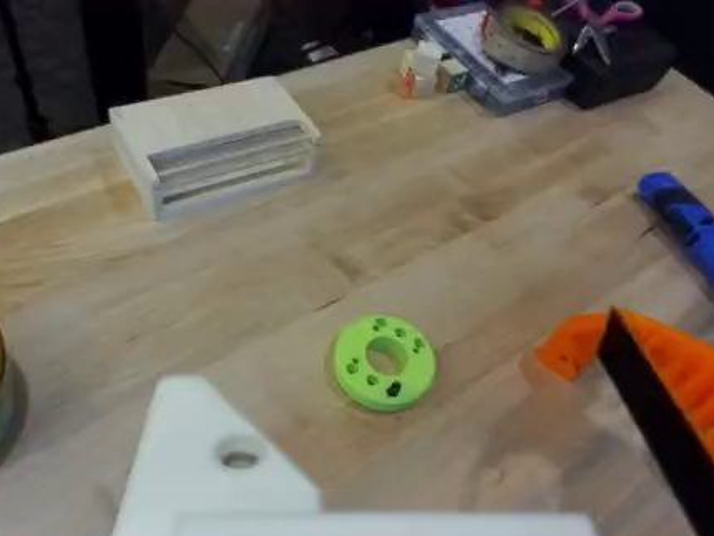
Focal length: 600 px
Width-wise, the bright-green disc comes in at 9 centimeters.
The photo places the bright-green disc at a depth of 50 centimeters.
